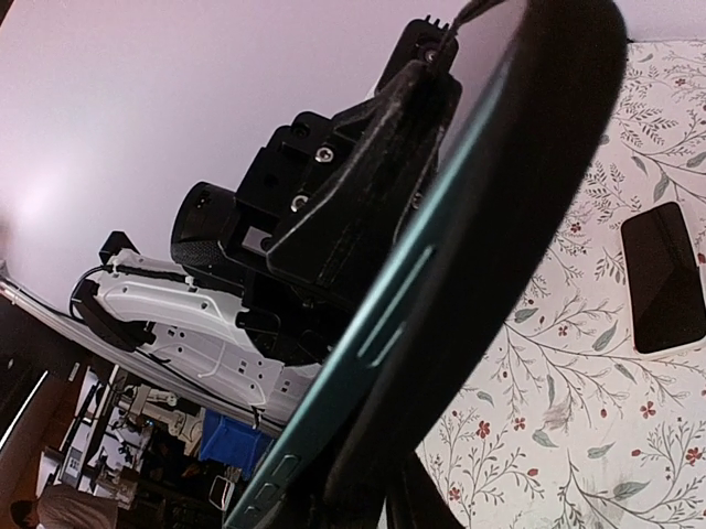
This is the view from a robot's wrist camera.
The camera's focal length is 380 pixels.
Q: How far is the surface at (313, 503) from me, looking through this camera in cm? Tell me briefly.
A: The depth is 6.4 cm.
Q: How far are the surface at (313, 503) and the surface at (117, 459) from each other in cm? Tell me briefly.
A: Around 392.8 cm.
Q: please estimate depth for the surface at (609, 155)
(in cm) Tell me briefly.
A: 37.9 cm.
